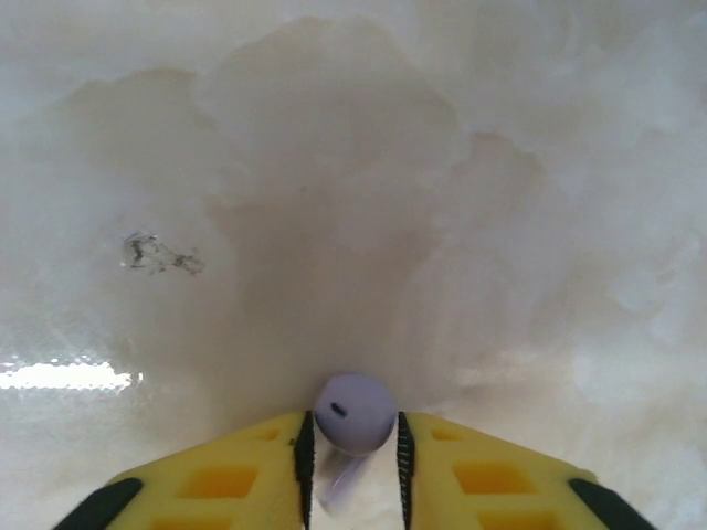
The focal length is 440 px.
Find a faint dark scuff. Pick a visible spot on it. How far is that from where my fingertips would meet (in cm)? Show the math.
Where the fingertips would meet: at (356, 433), depth ≈ 9.3 cm
Faint dark scuff: at (155, 254), depth ≈ 7.7 cm
Ahead = object depth - fingertip depth = 7.7 - 9.3 = -1.6 cm
Right of the fingertips ≈ -3.6 cm
Down from the fingertips ≈ -3.8 cm
Distance = sqrt(ahead^2 + right^2 + down^2) = sqrt((-1.6)^2 + (-3.6)^2 + (-3.8)^2) = 5.5 cm
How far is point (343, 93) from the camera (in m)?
0.08
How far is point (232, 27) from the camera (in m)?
0.07
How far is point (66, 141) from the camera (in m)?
0.07
